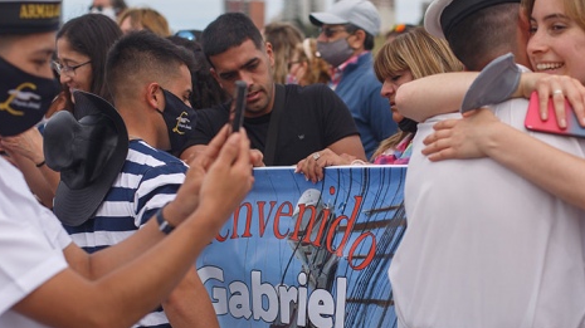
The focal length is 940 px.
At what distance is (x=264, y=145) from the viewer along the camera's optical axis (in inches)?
205

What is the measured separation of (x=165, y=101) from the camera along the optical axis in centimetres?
387

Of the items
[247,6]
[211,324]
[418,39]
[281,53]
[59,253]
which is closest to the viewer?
[59,253]

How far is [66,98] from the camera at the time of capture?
5252 mm

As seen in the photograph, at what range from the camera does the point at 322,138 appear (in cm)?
520

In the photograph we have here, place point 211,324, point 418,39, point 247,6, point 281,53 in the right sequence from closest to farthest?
point 211,324
point 418,39
point 281,53
point 247,6

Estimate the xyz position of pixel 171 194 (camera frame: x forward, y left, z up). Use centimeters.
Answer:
(335, 43, -11)

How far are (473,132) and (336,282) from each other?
4.98 ft

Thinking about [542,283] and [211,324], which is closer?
[542,283]

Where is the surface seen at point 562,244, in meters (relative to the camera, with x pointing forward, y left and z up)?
(2.45, -0.71, -0.21)

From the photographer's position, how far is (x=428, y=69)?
4693 millimetres

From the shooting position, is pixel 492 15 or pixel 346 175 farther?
pixel 346 175

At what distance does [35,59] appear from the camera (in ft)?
7.30

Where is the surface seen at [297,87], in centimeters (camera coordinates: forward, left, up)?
(543, -3, 44)

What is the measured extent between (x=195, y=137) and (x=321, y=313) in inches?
62.3

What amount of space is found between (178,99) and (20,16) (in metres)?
1.76

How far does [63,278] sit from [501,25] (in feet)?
5.16

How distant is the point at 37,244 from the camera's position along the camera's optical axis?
2.01 metres

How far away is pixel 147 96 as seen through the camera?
12.5 ft

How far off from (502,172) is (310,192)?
1.65 meters

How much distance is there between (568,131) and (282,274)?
1.86m

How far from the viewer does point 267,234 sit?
4.09 meters

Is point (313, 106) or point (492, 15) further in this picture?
point (313, 106)
